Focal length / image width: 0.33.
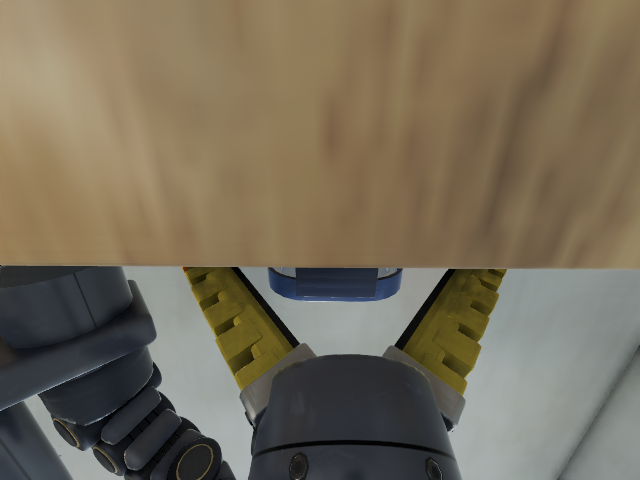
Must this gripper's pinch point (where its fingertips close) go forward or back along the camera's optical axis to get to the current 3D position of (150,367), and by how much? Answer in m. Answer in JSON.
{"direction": "forward", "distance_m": 0.189}

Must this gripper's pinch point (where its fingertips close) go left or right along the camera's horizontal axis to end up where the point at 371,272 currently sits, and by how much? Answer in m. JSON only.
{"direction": "right", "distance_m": 0.021}

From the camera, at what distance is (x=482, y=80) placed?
0.107ft

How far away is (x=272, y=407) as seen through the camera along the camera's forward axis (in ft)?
0.185

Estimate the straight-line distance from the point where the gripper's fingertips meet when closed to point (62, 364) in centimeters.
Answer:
28.6

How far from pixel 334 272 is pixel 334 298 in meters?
0.019

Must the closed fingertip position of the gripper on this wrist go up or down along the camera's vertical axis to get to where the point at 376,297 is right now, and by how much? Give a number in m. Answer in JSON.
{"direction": "down", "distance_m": 0.028}

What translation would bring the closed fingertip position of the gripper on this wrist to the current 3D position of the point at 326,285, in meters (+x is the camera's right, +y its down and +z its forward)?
(-0.006, 0.019, 0.023)

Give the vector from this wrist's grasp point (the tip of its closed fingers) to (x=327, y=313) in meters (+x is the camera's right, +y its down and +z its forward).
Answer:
(0.008, 0.166, 0.436)

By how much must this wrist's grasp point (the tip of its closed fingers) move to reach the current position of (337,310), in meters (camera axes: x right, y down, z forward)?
(0.032, 0.158, 0.432)

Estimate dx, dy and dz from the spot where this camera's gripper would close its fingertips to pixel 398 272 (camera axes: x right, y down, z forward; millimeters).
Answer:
(42, 12, 31)

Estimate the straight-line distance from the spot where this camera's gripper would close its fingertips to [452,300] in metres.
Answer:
0.054

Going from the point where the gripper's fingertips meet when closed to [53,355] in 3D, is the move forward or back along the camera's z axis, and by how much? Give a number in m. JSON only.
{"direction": "forward", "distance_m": 0.090}

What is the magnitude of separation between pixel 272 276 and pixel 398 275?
8.3cm

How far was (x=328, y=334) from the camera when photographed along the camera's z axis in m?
0.579

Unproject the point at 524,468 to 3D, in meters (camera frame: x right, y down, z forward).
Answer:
(0.660, 0.738, 0.758)

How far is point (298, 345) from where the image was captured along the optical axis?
0.072 meters

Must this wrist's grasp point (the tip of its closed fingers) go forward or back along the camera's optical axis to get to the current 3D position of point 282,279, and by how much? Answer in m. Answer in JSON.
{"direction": "forward", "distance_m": 0.027}

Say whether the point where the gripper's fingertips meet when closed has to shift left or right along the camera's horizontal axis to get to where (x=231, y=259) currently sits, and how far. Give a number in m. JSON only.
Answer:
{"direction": "left", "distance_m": 0.026}

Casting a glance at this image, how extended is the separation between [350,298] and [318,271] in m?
0.028
